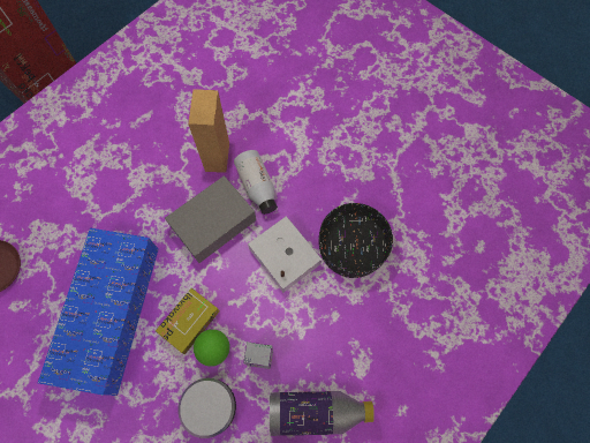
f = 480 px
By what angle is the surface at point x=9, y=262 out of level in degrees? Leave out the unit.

2

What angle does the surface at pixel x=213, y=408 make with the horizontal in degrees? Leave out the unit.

0

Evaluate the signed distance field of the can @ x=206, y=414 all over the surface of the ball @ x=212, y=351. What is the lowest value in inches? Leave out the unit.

0.7

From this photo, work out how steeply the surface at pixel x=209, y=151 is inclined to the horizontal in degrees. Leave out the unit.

90

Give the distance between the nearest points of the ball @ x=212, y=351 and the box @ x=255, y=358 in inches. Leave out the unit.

1.2

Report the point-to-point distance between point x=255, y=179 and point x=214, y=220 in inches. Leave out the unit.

4.0

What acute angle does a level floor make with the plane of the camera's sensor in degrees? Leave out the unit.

20

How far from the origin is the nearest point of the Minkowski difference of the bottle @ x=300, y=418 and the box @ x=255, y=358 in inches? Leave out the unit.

1.4

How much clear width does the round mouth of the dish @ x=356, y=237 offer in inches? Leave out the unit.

4.8

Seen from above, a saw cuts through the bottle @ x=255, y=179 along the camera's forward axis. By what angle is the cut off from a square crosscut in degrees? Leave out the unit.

66

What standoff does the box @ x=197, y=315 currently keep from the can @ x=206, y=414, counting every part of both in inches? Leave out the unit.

1.9

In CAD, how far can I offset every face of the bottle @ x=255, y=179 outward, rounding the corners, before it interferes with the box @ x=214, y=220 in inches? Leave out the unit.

0.5

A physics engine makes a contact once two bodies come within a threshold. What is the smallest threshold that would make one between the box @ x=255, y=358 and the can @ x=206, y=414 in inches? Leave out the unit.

1.6

